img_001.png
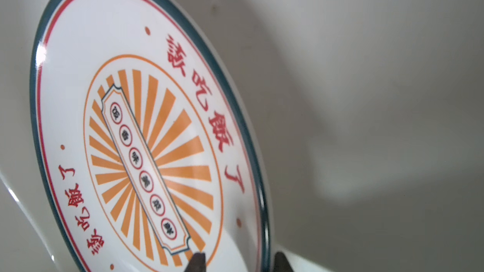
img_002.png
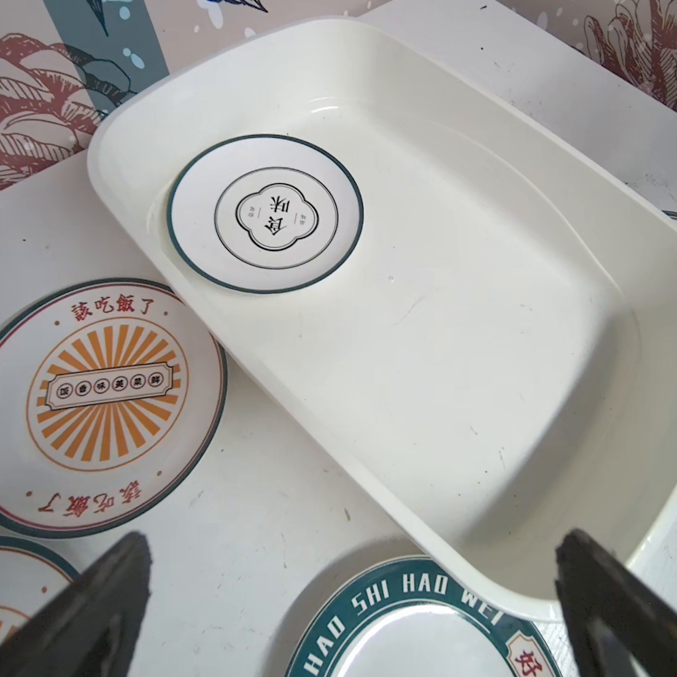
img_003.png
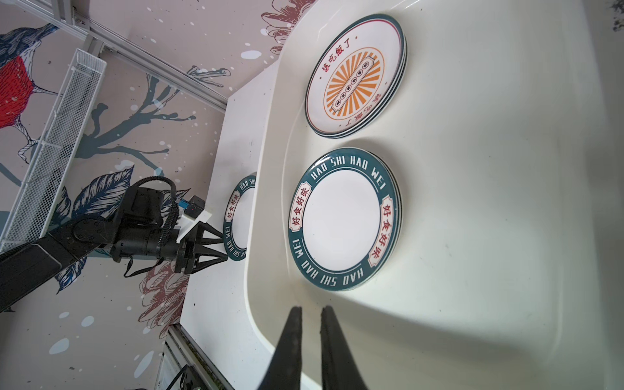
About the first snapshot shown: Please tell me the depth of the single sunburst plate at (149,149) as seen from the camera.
about 12.9 cm

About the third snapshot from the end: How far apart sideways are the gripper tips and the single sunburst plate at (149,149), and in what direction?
left: 4.2 cm

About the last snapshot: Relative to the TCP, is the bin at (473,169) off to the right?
yes

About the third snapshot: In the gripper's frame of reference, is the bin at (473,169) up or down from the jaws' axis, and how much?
up: 0.8 cm

